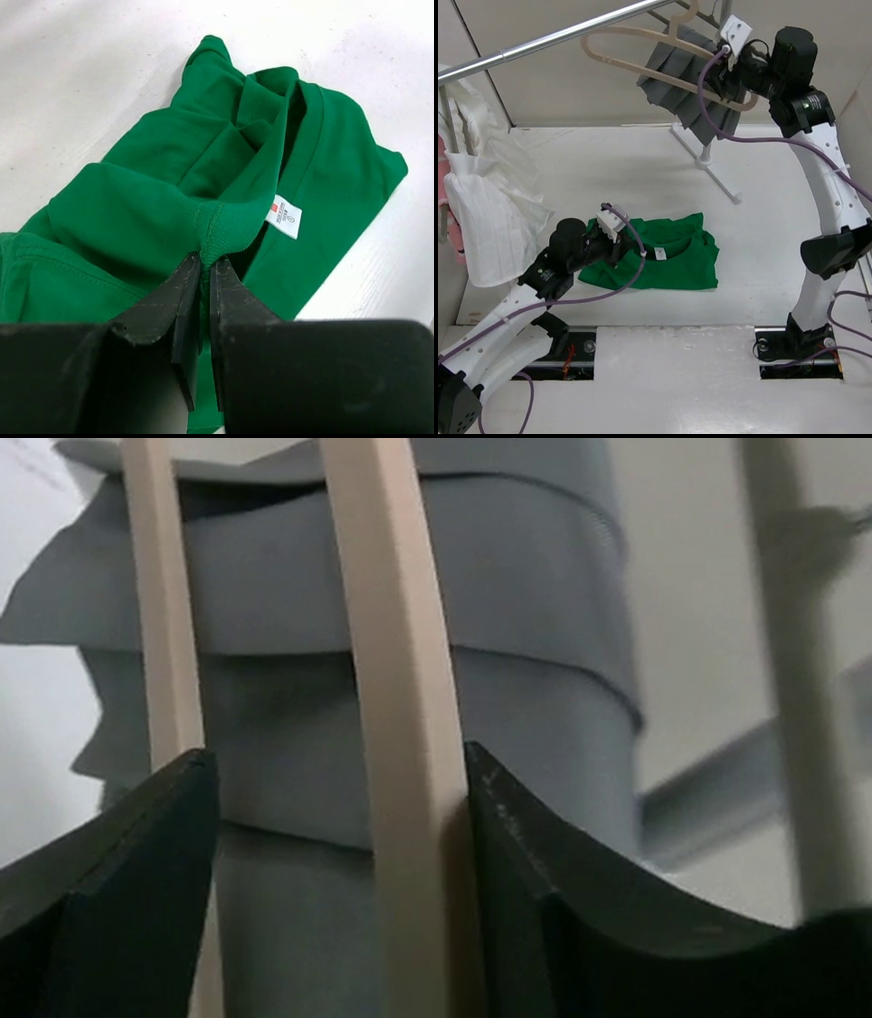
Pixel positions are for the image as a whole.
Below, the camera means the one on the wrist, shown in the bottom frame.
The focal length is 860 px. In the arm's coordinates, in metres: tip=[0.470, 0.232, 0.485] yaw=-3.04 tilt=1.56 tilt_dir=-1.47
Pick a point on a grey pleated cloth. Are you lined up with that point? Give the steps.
Grey pleated cloth: at (290, 723)
Where the gripper would land, going straight down: (335, 765)
Gap right in the picture ≈ 0.006 m, ignoring height (the point only appears left of the landing spot because of the viewpoint)
Gap up in the picture ≈ 0.032 m
Picture right, in the arm's axes = (cos(yaw), sin(yaw)) = (cos(-3.04), sin(-3.04)) = (-0.995, -0.101)
Picture up, in the arm's axes = (-sin(yaw), cos(yaw)) = (0.101, -0.995)
Move = gap right × picture right + gap up × picture up = 0.006 × (-0.995, -0.101) + 0.032 × (0.101, -0.995) = (-0.003, -0.032) m
Goal = tip + move = (0.470, 0.232) + (-0.003, -0.032) = (0.467, 0.200) m
Length of the move = √((-0.003)² + (-0.032)²) = 0.032 m
Lined up (within 0.02 m)? 0.032 ≥ 0.02, so no
